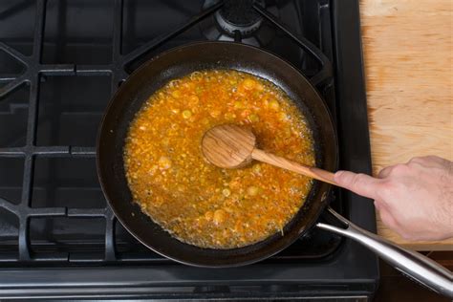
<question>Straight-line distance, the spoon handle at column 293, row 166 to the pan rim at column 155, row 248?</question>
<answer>A straight line from the spoon handle at column 293, row 166 to the pan rim at column 155, row 248 would be 190 millimeters long.</answer>
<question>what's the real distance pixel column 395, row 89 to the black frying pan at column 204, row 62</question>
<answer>The direct distance between pixel column 395, row 89 and the black frying pan at column 204, row 62 works out to 256 millimeters.</answer>
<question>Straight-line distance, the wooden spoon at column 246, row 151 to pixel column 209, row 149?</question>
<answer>The distance separating the wooden spoon at column 246, row 151 and pixel column 209, row 149 is roughly 48 millimeters.</answer>
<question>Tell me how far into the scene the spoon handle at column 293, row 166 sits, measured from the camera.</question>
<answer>The spoon handle at column 293, row 166 appears at a camera distance of 927 millimeters.</answer>
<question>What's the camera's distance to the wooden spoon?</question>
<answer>The camera is separated from the wooden spoon by 961 millimeters.</answer>
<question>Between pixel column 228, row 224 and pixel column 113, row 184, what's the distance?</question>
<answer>A string stretched from pixel column 228, row 224 to pixel column 113, row 184 would measure 154 millimeters.</answer>
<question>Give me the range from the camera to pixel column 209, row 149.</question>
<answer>Pixel column 209, row 149 has a depth from the camera of 978 millimeters.</answer>
